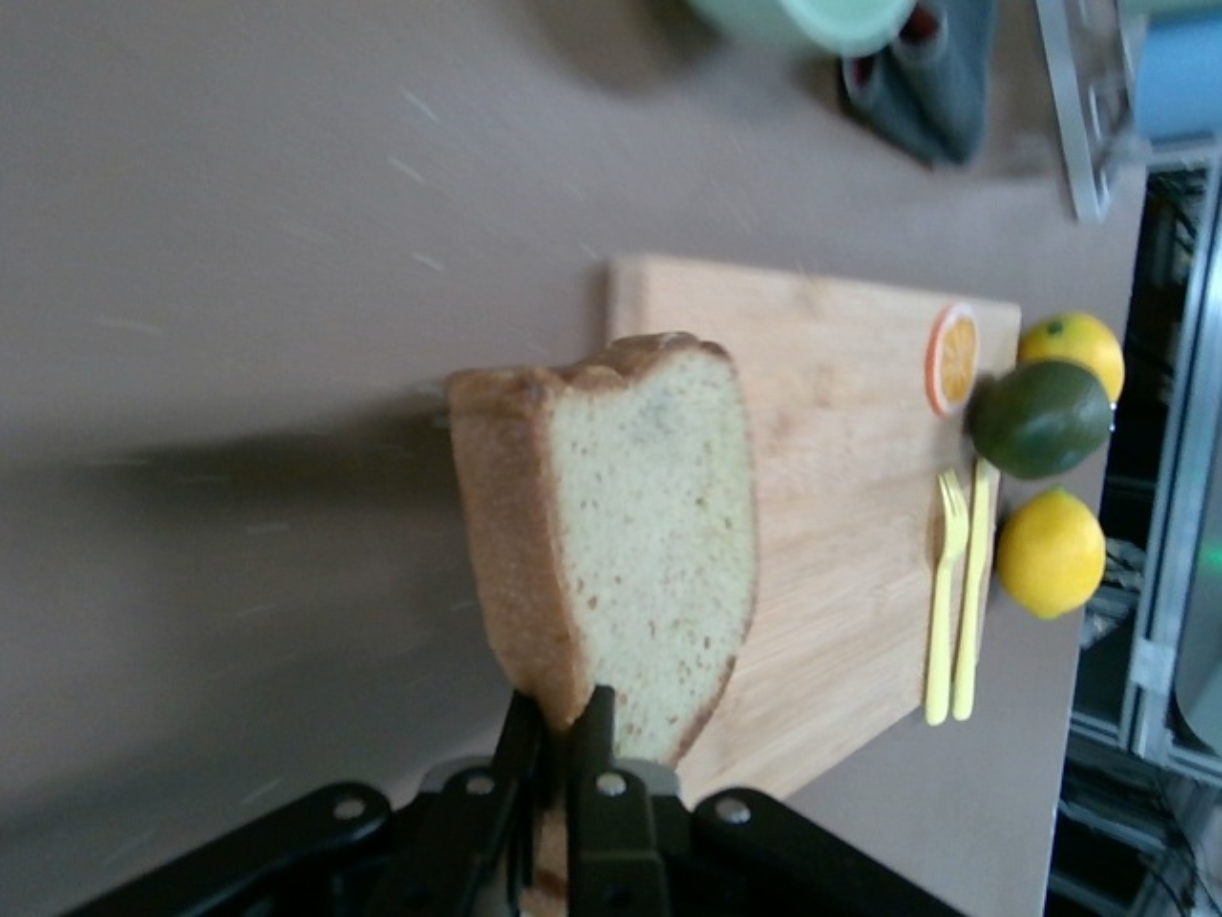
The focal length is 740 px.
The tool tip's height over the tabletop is 7.3 cm.
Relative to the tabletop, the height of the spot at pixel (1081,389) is 6.9 cm.
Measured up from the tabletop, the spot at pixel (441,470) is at 0.0 cm.
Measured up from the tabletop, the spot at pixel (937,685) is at 2.0 cm.
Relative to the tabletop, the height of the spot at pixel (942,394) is 1.8 cm.
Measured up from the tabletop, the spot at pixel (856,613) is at 1.5 cm.
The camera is 19.1 cm above the tabletop.
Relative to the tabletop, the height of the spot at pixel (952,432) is 1.6 cm.
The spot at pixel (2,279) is 0.0 cm above the tabletop.
